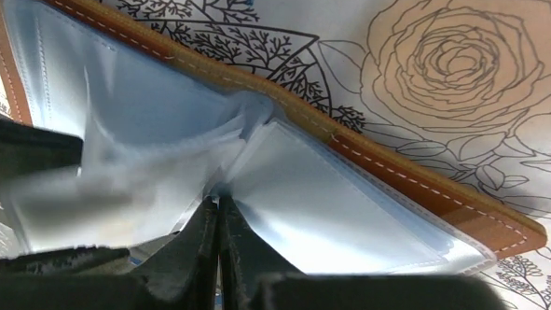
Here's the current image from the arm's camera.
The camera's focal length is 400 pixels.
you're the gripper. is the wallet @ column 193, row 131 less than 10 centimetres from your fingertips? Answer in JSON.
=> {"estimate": true}
